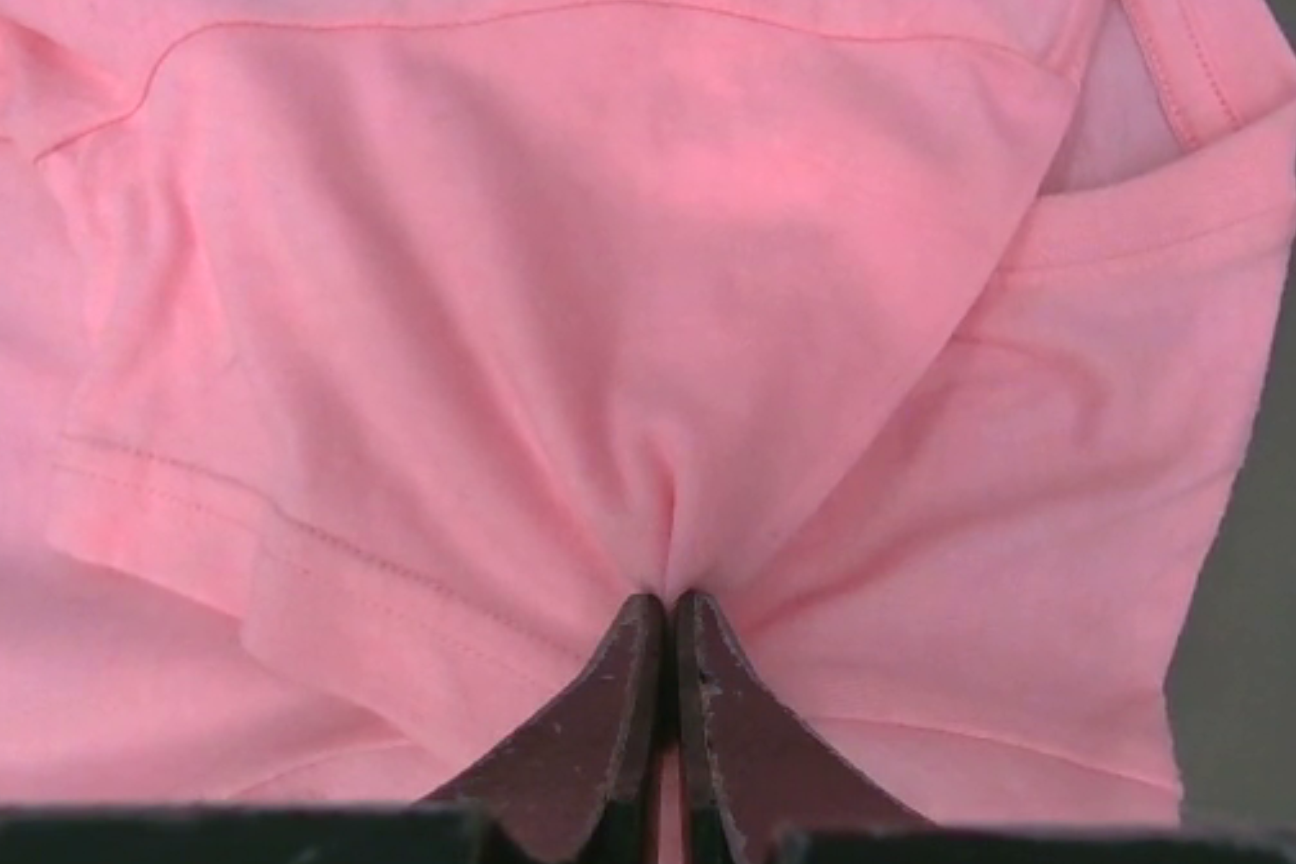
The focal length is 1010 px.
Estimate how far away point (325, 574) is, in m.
0.18
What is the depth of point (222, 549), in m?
0.20
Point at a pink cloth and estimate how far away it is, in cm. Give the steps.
Location: (788, 232)
Opposite edges: (86, 339), (1269, 339)
Span in the image = 1269 - 86 = 1183 px
Actual span ≈ 23.5 cm
Depth = focal length * actual span / span in the image = 1010 * 23.5 / 1183 = 20.1 cm
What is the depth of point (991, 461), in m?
0.19
